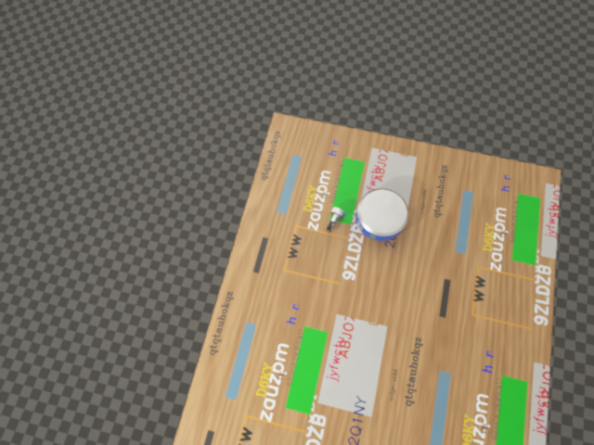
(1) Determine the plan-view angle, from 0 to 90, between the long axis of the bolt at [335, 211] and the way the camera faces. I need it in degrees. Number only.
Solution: 31
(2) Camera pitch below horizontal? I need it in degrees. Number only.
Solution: 71
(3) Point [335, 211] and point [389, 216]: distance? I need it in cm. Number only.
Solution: 8.9
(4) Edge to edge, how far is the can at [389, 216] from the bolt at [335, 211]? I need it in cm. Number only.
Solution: 1.9
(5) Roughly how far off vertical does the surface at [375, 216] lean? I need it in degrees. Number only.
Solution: 90
